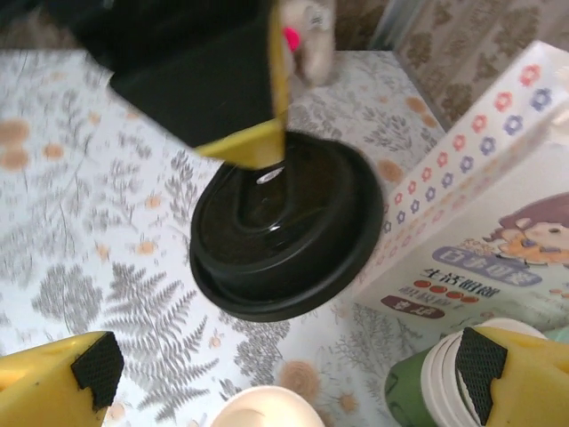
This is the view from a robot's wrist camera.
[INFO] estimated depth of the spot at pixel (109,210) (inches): 15.2
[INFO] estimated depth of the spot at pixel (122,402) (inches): 11.9
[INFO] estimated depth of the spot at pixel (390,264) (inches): 12.8
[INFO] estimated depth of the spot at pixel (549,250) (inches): 9.6
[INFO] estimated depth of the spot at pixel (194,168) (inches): 17.4
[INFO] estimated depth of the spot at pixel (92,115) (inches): 17.5
